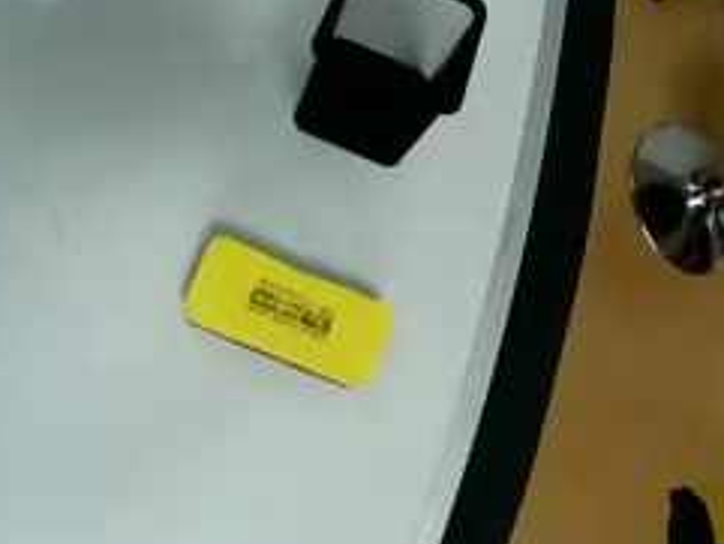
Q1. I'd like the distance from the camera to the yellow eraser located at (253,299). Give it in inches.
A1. 13.1 in

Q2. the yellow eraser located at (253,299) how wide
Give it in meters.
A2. 0.048 m

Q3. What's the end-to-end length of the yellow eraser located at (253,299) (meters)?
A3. 0.110 m

